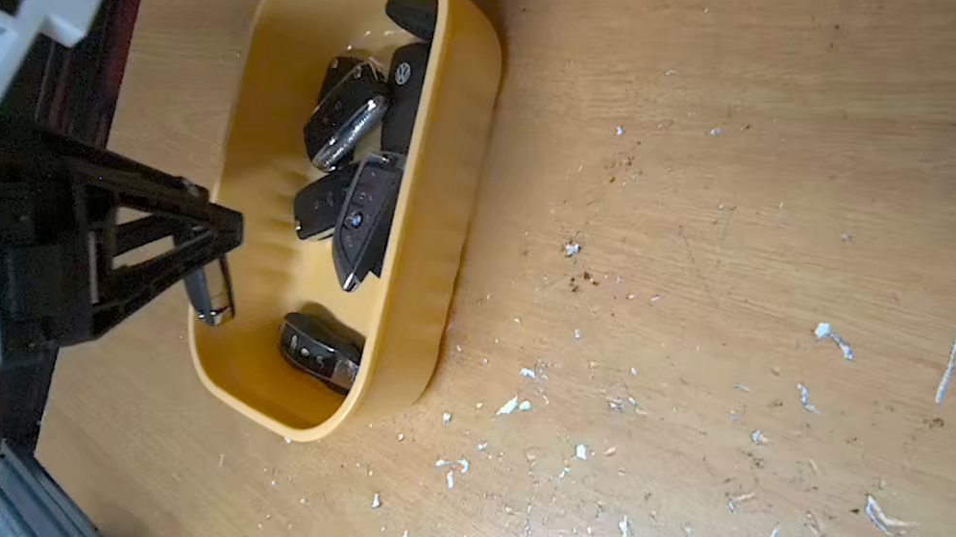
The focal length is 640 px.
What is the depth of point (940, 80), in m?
0.237
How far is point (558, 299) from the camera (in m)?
0.320
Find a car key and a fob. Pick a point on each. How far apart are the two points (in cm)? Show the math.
Car key: at (349, 109), depth ≈ 38.3 cm
Fob: at (362, 232), depth ≈ 36.5 cm
Offset across the image ≈ 7.1 cm
Depth offset = 38.3 − 36.5 = 1.8 cm
Total distance = √(offset across the image² + depth offset²) = √(7.1² + 1.8²) = 7.3 cm
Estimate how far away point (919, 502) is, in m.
0.225
